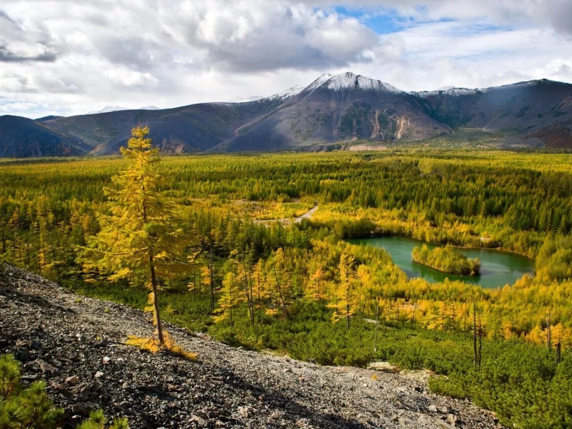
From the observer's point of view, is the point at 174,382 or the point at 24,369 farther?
the point at 174,382

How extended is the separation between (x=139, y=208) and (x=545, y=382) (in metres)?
22.9

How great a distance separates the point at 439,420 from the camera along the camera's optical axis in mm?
17050

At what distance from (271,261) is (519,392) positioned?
1548 inches

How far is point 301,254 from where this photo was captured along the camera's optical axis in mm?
64493

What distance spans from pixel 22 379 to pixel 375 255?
197ft

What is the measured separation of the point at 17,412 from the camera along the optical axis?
251 inches

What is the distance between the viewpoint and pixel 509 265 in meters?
67.9

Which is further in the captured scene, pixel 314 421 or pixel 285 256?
pixel 285 256

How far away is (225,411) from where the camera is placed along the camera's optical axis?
467 inches

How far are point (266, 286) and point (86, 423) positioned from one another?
122 feet

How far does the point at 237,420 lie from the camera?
11.4 metres

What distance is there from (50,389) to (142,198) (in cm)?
819

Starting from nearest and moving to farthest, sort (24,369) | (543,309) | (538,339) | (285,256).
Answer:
(24,369) → (538,339) → (543,309) → (285,256)

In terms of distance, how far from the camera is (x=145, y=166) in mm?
16213

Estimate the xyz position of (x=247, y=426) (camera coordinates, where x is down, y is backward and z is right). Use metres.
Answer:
(6.48, -11.13, -1.15)

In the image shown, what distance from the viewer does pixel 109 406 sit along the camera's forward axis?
33.4 feet

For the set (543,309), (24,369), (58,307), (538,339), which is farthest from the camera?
(543,309)

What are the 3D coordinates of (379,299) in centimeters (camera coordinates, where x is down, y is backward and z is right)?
(1115, -4678, 1218)

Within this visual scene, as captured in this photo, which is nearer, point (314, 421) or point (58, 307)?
point (314, 421)

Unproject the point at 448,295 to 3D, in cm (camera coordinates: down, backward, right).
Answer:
(1079, -4715, 2155)

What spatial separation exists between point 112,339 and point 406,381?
17.2m

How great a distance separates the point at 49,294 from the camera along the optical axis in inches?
1015
